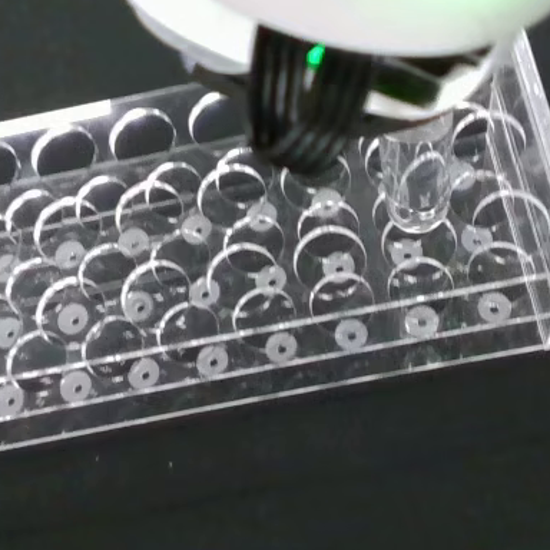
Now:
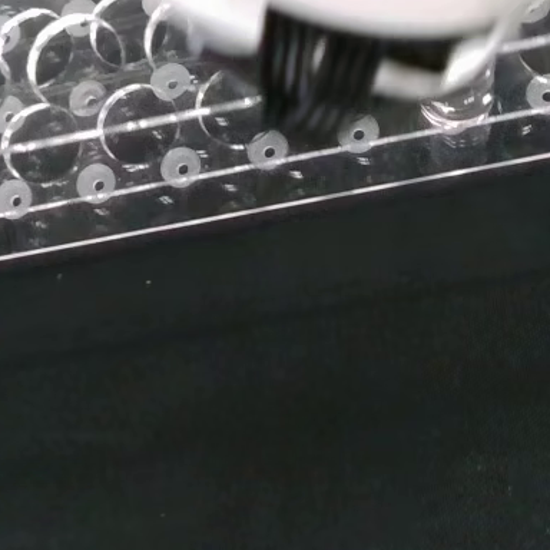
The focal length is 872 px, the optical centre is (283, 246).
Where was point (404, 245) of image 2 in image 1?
[389, 426]
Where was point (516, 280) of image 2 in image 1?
[477, 456]
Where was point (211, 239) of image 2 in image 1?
[235, 420]
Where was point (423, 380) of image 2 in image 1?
[407, 538]
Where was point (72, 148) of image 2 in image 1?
[121, 345]
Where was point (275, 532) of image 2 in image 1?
out of view
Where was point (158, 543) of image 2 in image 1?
out of view
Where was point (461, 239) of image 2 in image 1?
[434, 422]
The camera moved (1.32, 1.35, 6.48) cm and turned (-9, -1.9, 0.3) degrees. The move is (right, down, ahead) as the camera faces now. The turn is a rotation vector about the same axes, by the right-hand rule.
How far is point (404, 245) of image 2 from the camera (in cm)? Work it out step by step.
Match in image 1: (389, 426)
Lens distortion: small
With the camera's turn undone = (389, 426) rotated by (9, 1.9, -0.3) degrees = (417, 286)
Disparity in y = 286 - 245 = 41 px
Pixels from centre = 286 - 246 = 40 px
Depth = (focal length × move down - pixels from centre × move ahead) / disparity = (872 × 1.35 - 40 × 6.48) / 41 = (1177.2 - 259.2) / 41 = 918 / 41 = 22.4 cm
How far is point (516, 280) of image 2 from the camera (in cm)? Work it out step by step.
Match in image 1: (477, 456)
Lens distortion: small
With the camera's turn undone = (477, 456) rotated by (9, 1.9, -0.3) degrees = (503, 315)
Disparity in y = 315 - 280 = 35 px
Pixels from centre = 315 - 246 = 69 px
Depth = (focal length × move down - pixels from centre × move ahead) / disparity = (872 × 1.35 - 69 × 6.48) / 35 = (1177.2 - 447.12) / 35 = 730.08 / 35 = 20.9 cm
